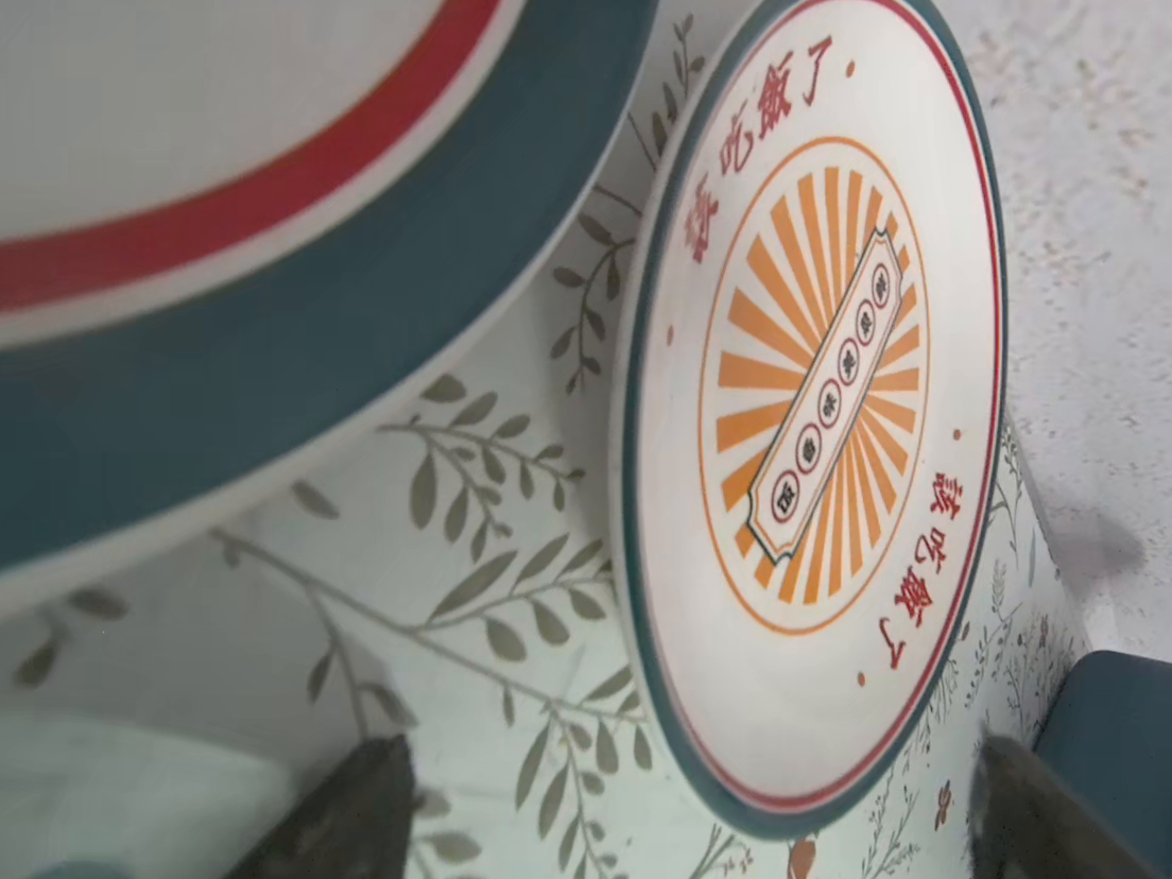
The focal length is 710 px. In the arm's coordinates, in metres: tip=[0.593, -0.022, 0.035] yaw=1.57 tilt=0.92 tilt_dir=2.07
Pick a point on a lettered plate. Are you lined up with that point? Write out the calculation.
Lettered plate: pixel (807, 409)
Where the gripper would land, going straight down: (527, 696)
Offset right in the picture ≈ 0.076 m
Offset up in the picture ≈ 0.037 m
Picture right, in the arm's axes = (cos(yaw), sin(yaw)) = (cos(1.57), sin(1.57)) = (0.001, 1.000)
Picture up, in the arm's axes = (-sin(yaw), cos(yaw)) = (-1.000, 0.001)
Move = offset right * picture right + offset up * picture up = 0.076 * (0.001, 1.000) + 0.037 * (-1.000, 0.001) = (-0.037, 0.076) m
Goal = tip + move = (0.593, -0.022) + (-0.037, 0.076) = (0.556, 0.054) m
Distance to move = sqrt((-0.037)^2 + 0.076^2) = 0.085 m
Lined up (within 0.02 m)? 0.085 >= 0.02, so no
